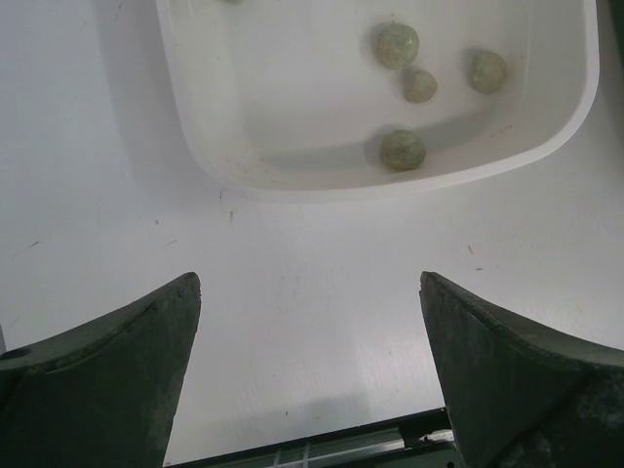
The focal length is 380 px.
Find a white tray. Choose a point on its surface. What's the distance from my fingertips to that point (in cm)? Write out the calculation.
Where the fingertips would meet: at (309, 282), depth ≈ 14.9 cm
White tray: at (287, 99), depth ≈ 32.3 cm
Forward = object depth - fingertip depth = 32.3 - 14.9 = 17.4 cm
Right of the fingertips ≈ -2.2 cm
Down from the fingertips ≈ -13.3 cm
Total distance = √(forward² + right² + down²) = √(17.4² + (-2.2)² + (-13.3)²) = 22.0 cm
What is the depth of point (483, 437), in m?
0.095
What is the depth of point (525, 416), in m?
0.076
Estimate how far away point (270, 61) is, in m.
0.323
